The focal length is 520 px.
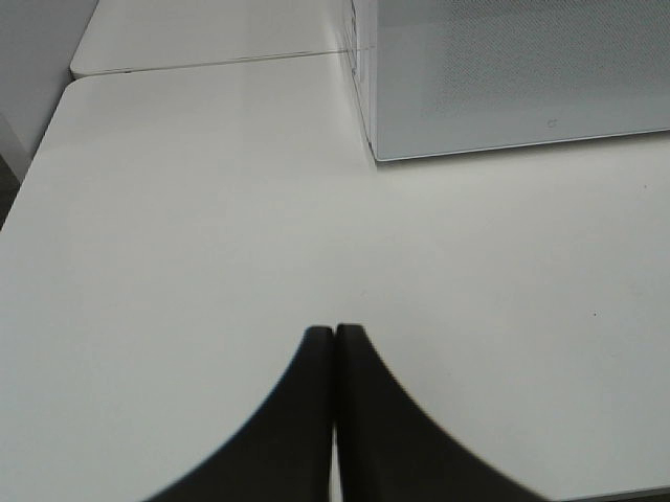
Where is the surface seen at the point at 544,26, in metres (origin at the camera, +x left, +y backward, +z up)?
(-0.171, -0.421, 0.163)

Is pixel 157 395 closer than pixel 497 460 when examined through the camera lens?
No

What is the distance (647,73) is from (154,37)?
611 mm

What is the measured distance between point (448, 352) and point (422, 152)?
210 mm

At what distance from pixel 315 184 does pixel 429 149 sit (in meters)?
0.119

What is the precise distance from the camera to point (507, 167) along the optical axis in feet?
1.701

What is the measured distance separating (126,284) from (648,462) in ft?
1.355

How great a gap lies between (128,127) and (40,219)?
15.0cm

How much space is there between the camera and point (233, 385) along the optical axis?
0.385 meters

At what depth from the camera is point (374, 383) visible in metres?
0.090

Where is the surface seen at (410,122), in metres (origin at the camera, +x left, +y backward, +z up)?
(-0.073, -0.483, 0.099)

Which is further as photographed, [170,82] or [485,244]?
[170,82]

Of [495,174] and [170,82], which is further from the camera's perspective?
[170,82]

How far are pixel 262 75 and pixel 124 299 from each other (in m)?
0.343

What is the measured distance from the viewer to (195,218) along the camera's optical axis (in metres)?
0.500

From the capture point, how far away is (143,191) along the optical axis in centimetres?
52.9

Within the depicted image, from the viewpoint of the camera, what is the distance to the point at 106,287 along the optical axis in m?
0.452

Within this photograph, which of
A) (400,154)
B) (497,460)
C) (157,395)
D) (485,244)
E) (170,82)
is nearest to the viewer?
(497,460)

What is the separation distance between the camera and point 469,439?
0.349 metres

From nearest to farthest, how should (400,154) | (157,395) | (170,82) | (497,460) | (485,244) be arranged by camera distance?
(497,460)
(157,395)
(485,244)
(400,154)
(170,82)

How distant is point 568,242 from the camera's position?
453 mm

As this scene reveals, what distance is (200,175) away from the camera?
541mm

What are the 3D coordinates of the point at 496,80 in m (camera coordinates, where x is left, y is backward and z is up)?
(-0.144, -0.457, 0.130)
